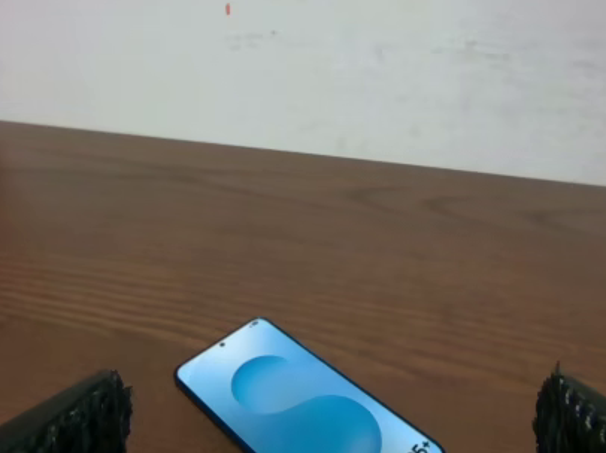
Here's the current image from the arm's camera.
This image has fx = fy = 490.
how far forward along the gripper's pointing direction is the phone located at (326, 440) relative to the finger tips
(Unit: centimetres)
11.8 cm or so.
